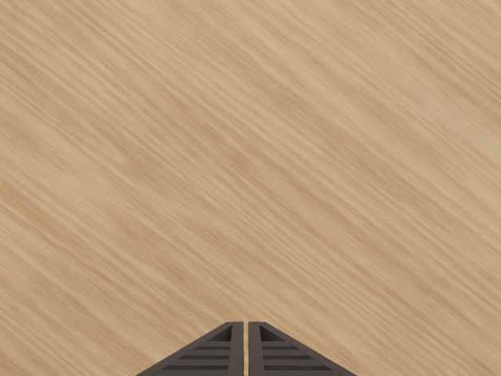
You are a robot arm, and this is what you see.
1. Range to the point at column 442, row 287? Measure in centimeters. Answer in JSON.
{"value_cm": 18.8}
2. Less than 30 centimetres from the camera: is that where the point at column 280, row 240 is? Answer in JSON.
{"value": true}
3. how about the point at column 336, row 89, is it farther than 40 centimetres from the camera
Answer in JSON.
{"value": false}
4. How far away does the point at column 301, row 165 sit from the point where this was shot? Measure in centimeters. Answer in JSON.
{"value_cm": 18.5}
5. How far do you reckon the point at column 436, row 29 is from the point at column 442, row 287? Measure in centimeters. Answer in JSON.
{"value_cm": 9.5}
